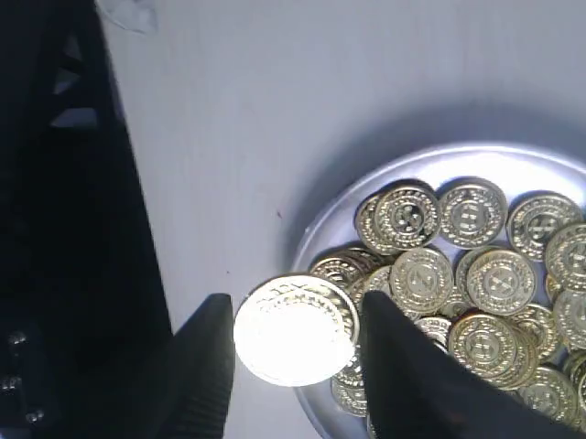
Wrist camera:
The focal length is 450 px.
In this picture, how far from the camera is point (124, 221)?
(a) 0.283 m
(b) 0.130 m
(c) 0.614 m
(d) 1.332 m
a
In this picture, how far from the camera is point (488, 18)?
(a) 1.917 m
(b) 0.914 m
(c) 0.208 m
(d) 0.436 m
c
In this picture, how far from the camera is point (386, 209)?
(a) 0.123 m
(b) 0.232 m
b
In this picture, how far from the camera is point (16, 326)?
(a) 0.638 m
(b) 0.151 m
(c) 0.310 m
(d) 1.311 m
c
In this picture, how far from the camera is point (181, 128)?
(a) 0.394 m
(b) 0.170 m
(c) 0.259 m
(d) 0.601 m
c
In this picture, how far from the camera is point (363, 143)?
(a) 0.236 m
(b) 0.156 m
a
